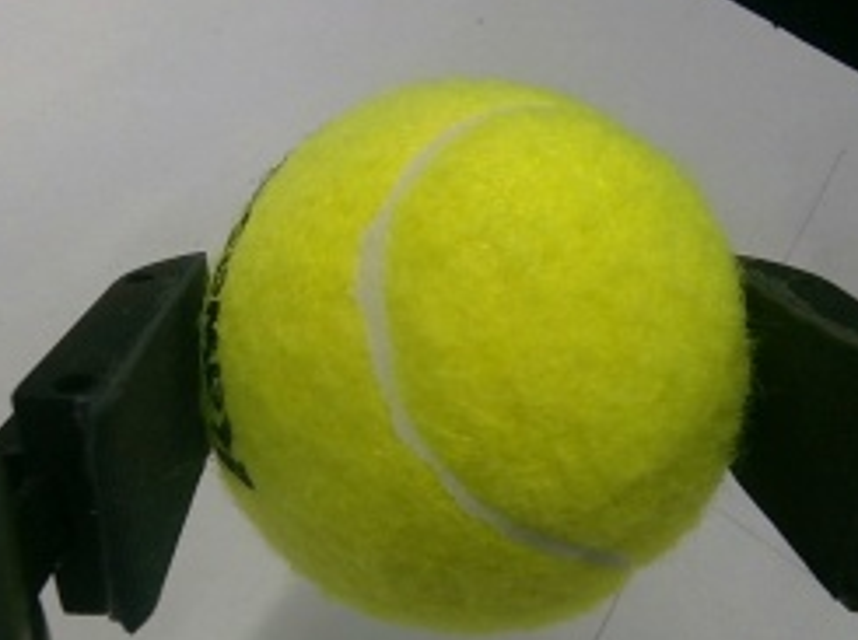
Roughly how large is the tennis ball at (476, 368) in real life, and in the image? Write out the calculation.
Actual span ≈ 6.6 cm
Endpoints: (476, 82), (476, 631)
Apparent span = 631 − 82 = 549 px
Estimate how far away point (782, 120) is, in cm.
31.8
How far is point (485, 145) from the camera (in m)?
0.084
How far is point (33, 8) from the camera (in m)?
0.257
